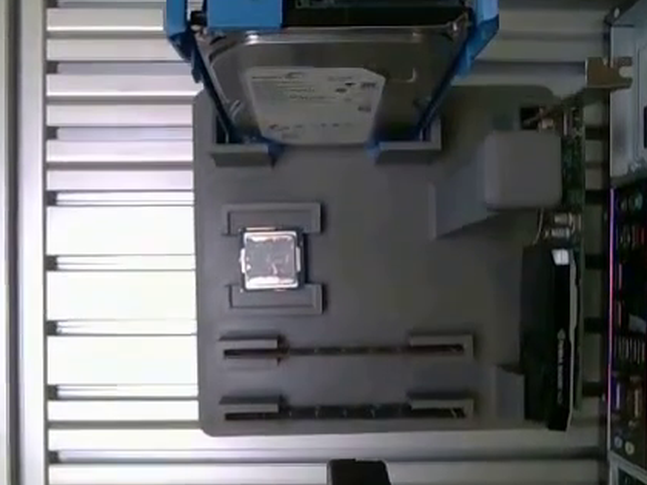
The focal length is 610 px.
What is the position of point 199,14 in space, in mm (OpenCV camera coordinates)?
(-44, -80, 220)

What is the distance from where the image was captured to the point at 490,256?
14.30 inches

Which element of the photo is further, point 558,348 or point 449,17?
point 558,348

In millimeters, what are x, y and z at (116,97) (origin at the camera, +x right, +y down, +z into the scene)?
(-125, -87, 373)

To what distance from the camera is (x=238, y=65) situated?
0.243 meters

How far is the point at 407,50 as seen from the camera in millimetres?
235

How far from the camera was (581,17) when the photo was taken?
38.3 cm

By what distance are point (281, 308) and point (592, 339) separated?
19.2cm

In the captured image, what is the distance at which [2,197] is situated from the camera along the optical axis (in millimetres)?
364

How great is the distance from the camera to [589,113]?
1.244 feet

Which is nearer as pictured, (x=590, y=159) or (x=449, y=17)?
(x=449, y=17)

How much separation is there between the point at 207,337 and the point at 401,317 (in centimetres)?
11.5

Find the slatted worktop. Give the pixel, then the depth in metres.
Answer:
(116, 224), 0.367 metres

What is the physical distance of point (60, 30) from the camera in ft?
1.233

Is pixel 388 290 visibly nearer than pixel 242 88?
No

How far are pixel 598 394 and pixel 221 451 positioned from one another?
233mm

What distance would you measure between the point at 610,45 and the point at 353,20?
0.738 ft

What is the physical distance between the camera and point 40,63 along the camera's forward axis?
0.372 meters
